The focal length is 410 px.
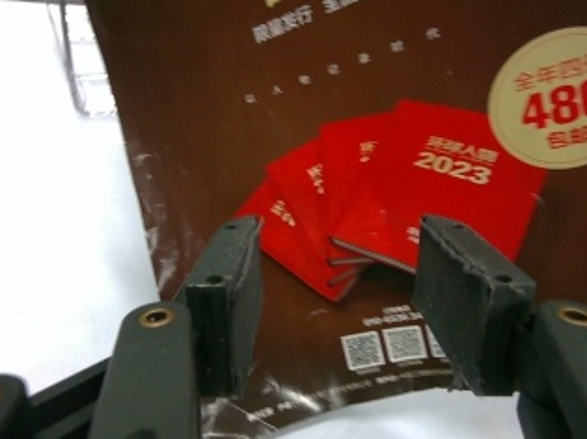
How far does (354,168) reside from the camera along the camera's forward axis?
0.168 meters

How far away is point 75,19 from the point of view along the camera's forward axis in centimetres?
35.6

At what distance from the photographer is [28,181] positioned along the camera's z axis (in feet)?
0.774

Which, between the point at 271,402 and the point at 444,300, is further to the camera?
the point at 271,402

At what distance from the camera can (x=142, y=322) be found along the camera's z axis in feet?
0.218

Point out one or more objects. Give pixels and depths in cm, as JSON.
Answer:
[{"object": "cover", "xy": [379, 134], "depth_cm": 16.5}]

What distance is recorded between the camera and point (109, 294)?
0.205 m

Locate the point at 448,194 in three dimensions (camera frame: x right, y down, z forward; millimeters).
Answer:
(60, -10, 154)

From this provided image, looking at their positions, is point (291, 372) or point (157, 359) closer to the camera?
point (157, 359)

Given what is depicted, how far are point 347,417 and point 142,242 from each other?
0.142 m

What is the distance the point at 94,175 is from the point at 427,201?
19.8 cm

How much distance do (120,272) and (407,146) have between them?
0.157 meters

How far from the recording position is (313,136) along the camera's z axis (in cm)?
17.5

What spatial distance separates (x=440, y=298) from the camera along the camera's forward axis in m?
0.089

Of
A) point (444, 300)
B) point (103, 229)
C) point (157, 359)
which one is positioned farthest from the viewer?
point (103, 229)

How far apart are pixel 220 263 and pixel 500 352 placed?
2.14 inches

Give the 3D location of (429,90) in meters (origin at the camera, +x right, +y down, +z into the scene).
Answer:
(0.054, -0.051, 0.157)

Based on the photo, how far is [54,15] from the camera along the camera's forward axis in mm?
351
